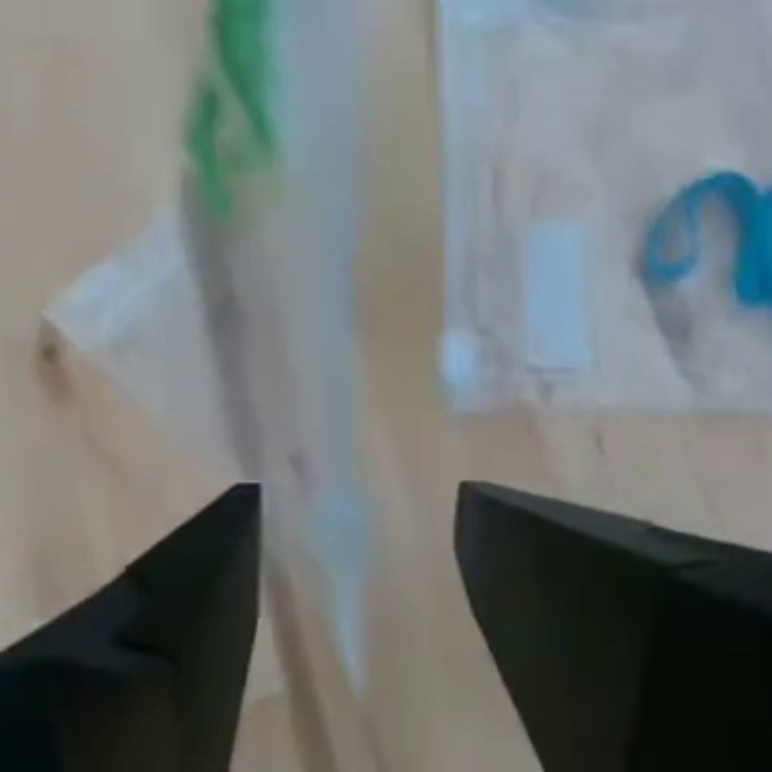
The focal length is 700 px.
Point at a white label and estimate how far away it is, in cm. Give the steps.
Location: (556, 335)
Opposite edges: (524, 297), (586, 294)
Size in the image = √((586 - 524)² + (297 - 294)²) = 62 px
Physical size ≈ 1.9 cm
Distance from the camera = focal length × physical size / size in the image = 700 × 1.9 / 62 = 21.5 cm
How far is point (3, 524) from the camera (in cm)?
20.3
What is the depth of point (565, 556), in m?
0.08
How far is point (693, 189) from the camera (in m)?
0.21
